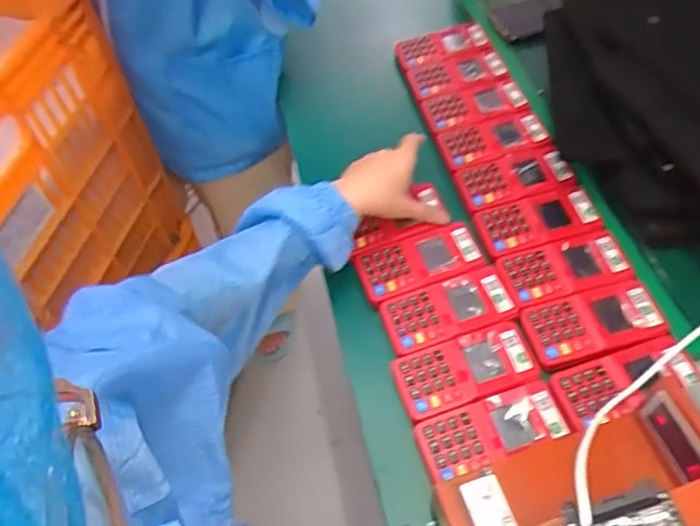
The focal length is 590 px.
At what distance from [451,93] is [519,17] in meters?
0.150

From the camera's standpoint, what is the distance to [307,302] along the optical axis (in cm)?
133.6

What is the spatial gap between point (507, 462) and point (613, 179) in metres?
0.305

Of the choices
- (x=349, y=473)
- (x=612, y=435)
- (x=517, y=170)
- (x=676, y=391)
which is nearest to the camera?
(x=676, y=391)

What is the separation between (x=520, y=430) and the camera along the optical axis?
19.39 inches

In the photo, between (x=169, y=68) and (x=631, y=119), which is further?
(x=169, y=68)

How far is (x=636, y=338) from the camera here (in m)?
0.532

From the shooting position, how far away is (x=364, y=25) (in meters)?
0.915

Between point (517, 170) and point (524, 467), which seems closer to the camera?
point (524, 467)

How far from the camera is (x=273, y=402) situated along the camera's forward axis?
1.306 meters

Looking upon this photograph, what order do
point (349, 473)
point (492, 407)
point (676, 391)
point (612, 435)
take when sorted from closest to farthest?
point (676, 391)
point (612, 435)
point (492, 407)
point (349, 473)

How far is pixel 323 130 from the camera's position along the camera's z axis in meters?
0.991

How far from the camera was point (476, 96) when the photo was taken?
0.722m

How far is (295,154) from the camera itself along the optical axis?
3.397 ft

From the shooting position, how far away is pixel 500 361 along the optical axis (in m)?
0.526

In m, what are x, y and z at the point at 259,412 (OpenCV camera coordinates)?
(-0.201, 0.332, 1.313)

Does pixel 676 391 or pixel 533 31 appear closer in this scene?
pixel 676 391

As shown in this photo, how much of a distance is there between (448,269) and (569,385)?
0.507ft

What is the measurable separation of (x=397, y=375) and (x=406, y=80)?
39.8cm

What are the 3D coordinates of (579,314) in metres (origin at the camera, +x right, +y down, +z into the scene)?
(0.214, 0.048, 0.551)

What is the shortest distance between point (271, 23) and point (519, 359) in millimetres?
471

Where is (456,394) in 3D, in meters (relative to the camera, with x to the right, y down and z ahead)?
(0.093, 0.115, 0.516)

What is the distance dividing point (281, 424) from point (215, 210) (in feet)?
1.612
